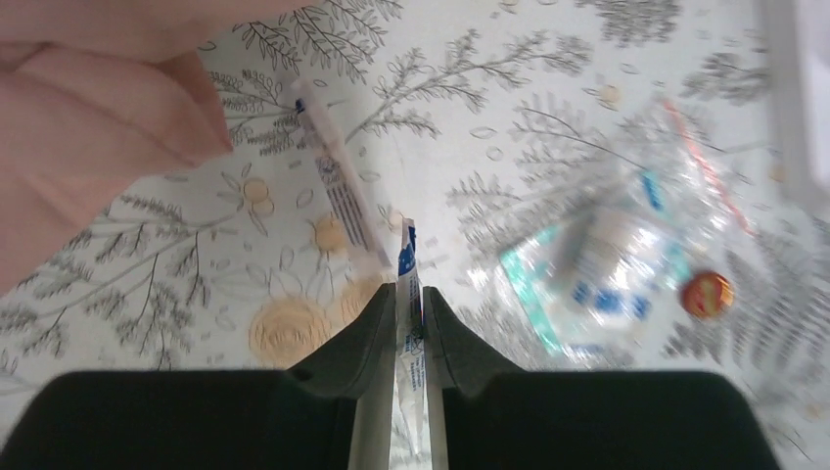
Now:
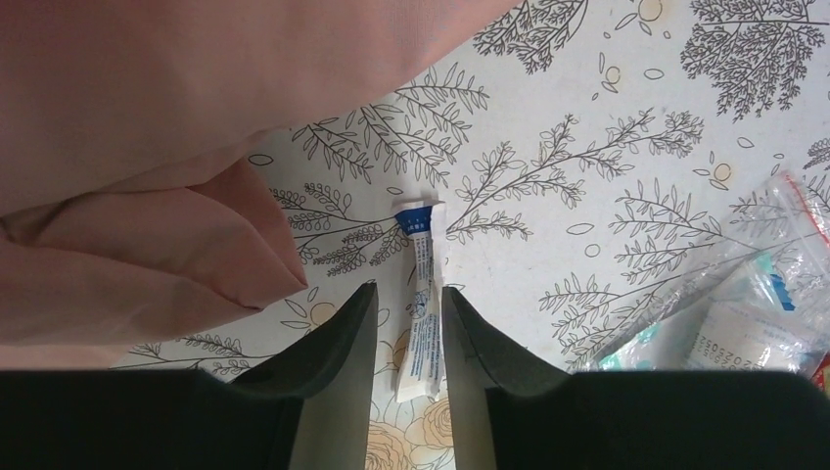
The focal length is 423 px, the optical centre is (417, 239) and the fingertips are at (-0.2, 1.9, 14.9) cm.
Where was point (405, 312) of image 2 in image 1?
[327, 193]
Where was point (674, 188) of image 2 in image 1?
[567, 104]
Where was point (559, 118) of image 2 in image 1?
[463, 32]
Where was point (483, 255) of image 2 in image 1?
[396, 148]
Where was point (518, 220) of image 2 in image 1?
[428, 120]
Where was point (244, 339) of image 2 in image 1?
[184, 206]
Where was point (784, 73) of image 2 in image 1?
[659, 10]
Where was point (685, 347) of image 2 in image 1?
[576, 247]
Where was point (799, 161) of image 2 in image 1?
[676, 90]
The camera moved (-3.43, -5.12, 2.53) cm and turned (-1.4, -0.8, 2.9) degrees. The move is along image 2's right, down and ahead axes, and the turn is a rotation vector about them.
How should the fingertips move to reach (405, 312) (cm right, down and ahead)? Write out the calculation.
Same point in image 1: (327, 193)
Lens distortion: small
Corrected for the turn = (327, 193) rotated by (1.4, 0.8, -2.9) degrees = (330, 187)
Parallax in y = 187 - 312 = -125 px
Pixels from centre = 187 - 239 = -52 px
Depth = (focal length * move down - pixels from centre * move ahead) / parallax = (423 * (-5.12) - (-52) * 2.53) / (-125) = (-2165.76 - (-131.56)) / (-125) = -2034.2 / (-125) = 16.3 cm
Right of the camera = (x - centre x) * depth / focal length = (405 - 417) * 16.3 / 423 = -0.5 cm
Down from the camera = (y - centre y) * depth / focal length = (312 - 239) * 16.3 / 423 = 2.8 cm
From the fingertips = (right, down, depth) - fingertips = (-0.5, 2.8, 16.3) - (-0.2, 1.9, 14.9) = (-0.3, 0.9, 1.4) cm
If I closed now, would that point be between the fingertips? maybe
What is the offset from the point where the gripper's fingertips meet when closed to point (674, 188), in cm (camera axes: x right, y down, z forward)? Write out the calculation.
Same point in image 1: (567, 104)
Lens distortion: small
Corrected for the turn = (567, 104) rotated by (1.4, 0.8, -2.9) degrees = (568, 84)
Parallax in x = 568 - 674 = -106 px
Pixels from centre = 568 - 417 = 151 px
Depth = (focal length * move right - pixels from centre * move ahead) / parallax = (423 * (-3.43) - 151 * 2.53) / (-106) = (-1450.89 - 382.03) / (-106) = -1832.92 / (-106) = 17.3 cm
Right of the camera: about 10.7 cm
Down from the camera: about -2.1 cm
From the fingertips = (right, down, depth) - fingertips = (10.7, -2.1, 17.3) - (-0.2, 1.9, 14.9) = (10.9, -4.0, 2.4) cm
If I closed now, would that point be between the fingertips? no
